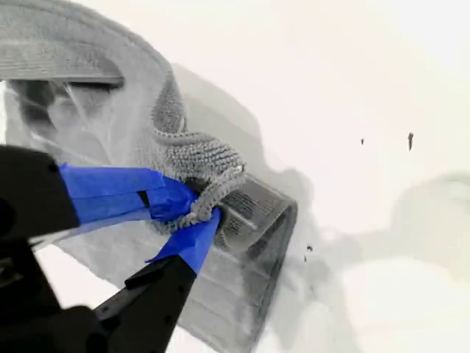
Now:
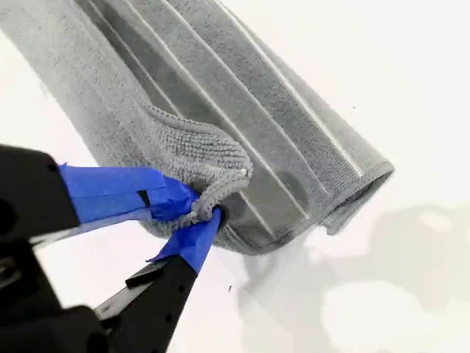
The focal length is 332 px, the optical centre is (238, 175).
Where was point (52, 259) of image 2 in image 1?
out of view
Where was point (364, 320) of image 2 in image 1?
out of view
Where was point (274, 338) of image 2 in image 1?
out of view
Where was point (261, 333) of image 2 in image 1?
out of view
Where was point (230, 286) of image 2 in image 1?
out of view
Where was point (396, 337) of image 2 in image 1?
out of view
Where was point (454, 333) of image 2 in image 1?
out of view
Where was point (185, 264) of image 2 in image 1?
on the gripper
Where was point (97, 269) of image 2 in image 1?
out of view
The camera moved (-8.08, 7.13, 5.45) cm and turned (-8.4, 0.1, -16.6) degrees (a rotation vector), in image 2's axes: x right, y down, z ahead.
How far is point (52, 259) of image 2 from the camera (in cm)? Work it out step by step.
In image 1: out of view, so can't triangulate
Depth by eye ≈ 34.9 cm
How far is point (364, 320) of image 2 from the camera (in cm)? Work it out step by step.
In image 1: out of view, so can't triangulate
Depth by eye ≈ 20.4 cm
